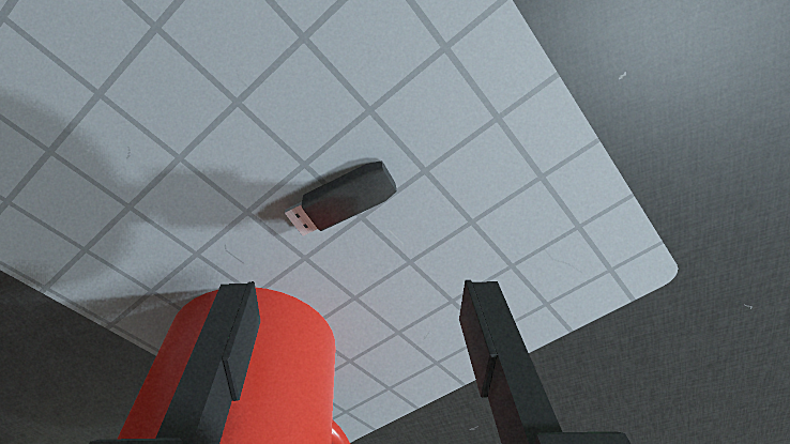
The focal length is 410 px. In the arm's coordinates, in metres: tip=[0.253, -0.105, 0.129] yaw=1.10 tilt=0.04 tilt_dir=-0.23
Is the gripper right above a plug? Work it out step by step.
Plug: pixel (343, 198)
Going straight down, the gripper lands at: (358, 213)
Gap right in the picture ≈ -0.007 m
Gap up in the picture ≈ 0.009 m
Picture right, in the arm's axes = (cos(yaw), sin(yaw)) = (cos(1.10), sin(1.10)) = (0.454, 0.891)
Picture up, in the arm's axes = (-sin(yaw), cos(yaw)) = (-0.891, 0.454)
Move = gap right × picture right + gap up × picture up = -0.007 × (0.454, 0.891) + 0.009 × (-0.891, 0.454) = (-0.011, -0.002) m
New position = tip + move = (0.253, -0.105) + (-0.011, -0.002) = (0.242, -0.107) m
Distance to move = √((-0.011)² + (-0.002)²) = 0.011 m
Lined up (within 0.02 m)? 0.011 < 0.02, so yes
